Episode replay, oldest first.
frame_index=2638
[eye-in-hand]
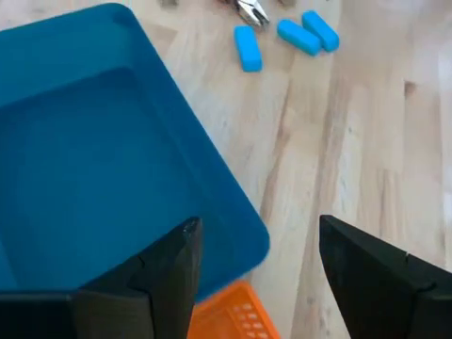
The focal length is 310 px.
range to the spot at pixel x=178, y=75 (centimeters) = 33.0
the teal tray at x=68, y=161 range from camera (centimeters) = 27.7
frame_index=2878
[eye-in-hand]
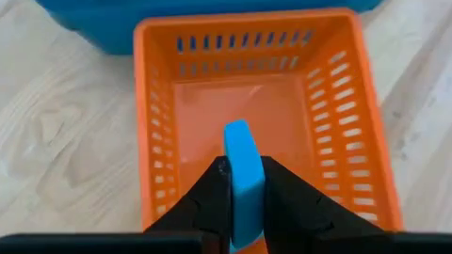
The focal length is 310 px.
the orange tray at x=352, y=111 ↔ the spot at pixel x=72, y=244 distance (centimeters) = 15.1
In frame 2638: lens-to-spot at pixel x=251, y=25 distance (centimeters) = 37.4
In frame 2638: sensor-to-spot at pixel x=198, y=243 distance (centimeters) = 9.4
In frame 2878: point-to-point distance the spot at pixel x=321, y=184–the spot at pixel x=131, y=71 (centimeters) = 14.0
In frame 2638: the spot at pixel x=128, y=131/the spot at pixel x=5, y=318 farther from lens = spot at pixel x=128, y=131
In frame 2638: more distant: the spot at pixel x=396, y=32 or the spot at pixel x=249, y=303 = spot at pixel x=396, y=32
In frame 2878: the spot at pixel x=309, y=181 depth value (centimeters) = 19.6
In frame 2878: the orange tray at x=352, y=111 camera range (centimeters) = 16.0
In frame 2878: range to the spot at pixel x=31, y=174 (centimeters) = 18.1
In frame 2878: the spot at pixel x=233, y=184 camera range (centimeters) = 9.0
